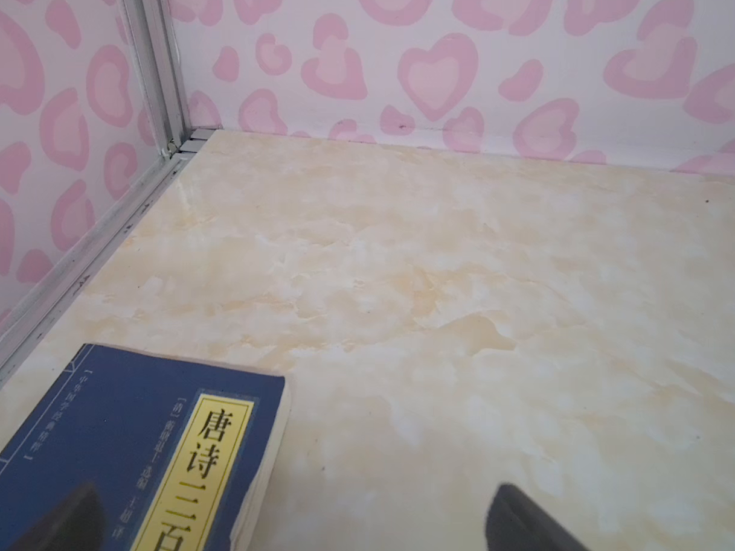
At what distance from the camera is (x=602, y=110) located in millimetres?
430

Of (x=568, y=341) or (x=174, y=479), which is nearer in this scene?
(x=174, y=479)

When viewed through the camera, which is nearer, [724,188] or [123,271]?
[123,271]

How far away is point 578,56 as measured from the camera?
1.323ft

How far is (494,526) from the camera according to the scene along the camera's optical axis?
0.322 ft

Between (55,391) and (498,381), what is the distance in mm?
241

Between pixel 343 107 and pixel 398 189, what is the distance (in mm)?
136

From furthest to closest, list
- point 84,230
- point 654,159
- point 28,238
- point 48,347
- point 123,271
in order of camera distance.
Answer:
point 654,159, point 84,230, point 28,238, point 123,271, point 48,347

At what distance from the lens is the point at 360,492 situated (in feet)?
0.626

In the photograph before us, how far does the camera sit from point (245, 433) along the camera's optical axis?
0.182 meters

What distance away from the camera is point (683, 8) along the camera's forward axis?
0.380 meters

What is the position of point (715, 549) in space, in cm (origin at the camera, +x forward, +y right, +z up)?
(19.9, 14.0, -10.6)

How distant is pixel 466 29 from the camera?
39.4 centimetres

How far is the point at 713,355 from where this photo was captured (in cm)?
27.4

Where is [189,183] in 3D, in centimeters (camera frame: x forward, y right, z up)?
(35.4, -16.7, 8.0)

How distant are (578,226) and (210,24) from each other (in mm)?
390

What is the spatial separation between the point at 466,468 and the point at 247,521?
4.14 inches

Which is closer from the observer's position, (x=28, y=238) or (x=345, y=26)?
(x=28, y=238)

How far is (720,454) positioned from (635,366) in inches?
1.91

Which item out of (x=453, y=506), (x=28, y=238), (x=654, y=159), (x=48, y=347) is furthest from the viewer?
(x=654, y=159)

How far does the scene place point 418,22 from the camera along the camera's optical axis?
0.392 meters

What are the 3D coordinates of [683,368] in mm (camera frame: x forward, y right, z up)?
(265, 172, -49)

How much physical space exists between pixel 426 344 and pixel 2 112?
339 mm
